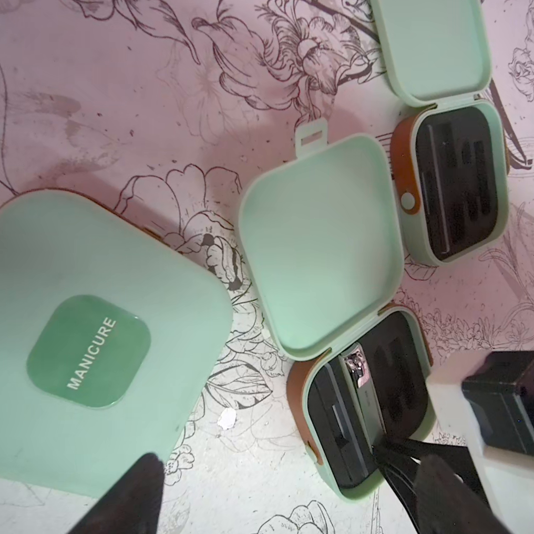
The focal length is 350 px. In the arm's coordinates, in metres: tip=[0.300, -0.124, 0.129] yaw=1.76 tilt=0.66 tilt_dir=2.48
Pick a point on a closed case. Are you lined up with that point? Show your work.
Closed case: at (57, 349)
Where the gripper would land if lowered vertically: (200, 379)
Offset right in the picture ≈ -0.057 m
Offset up in the picture ≈ 0.021 m
Picture right, in the arm's axes = (cos(yaw), sin(yaw)) = (cos(1.76), sin(1.76)) = (-0.188, 0.982)
Picture up, in the arm's axes = (-sin(yaw), cos(yaw)) = (-0.982, -0.188)
Move = offset right × picture right + offset up × picture up = -0.057 × (-0.188, 0.982) + 0.021 × (-0.982, -0.188) = (-0.010, -0.060) m
New position = tip + move = (0.300, -0.124) + (-0.010, -0.060) = (0.290, -0.184) m
Length of the move = √((-0.010)² + (-0.060)²) = 0.061 m
Lined up (within 0.02 m)? 0.061 ≥ 0.02, so no
